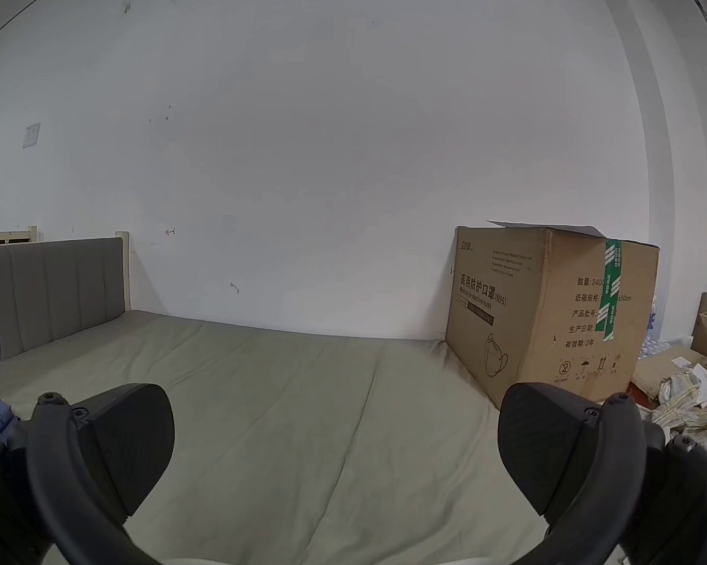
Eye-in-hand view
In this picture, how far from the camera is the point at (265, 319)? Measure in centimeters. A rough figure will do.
The point at (265, 319) has a depth from the camera of 123 centimeters.
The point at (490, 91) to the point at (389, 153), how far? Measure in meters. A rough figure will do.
From the point at (490, 91) to the point at (389, 153) it is 0.60 meters.
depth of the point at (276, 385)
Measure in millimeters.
The point at (276, 385) has a depth from the camera of 777 millimeters.
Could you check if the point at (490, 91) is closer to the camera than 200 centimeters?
Yes
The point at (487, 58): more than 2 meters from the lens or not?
No
